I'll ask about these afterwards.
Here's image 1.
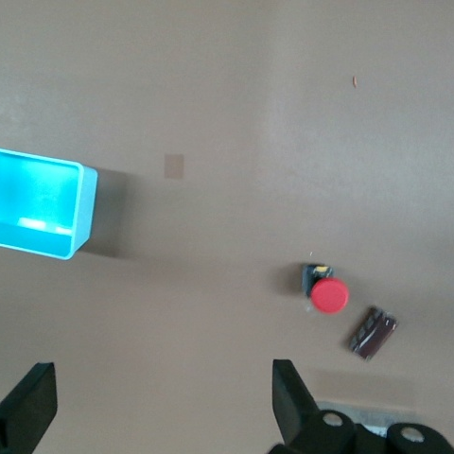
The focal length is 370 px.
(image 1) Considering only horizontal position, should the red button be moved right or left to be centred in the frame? left
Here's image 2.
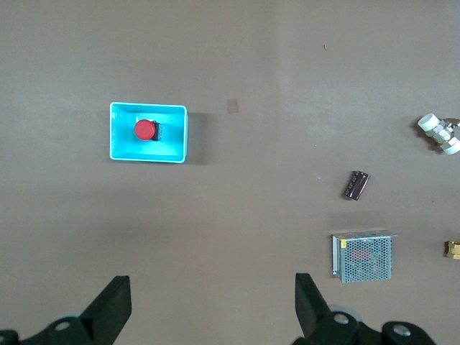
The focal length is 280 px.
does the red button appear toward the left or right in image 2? left
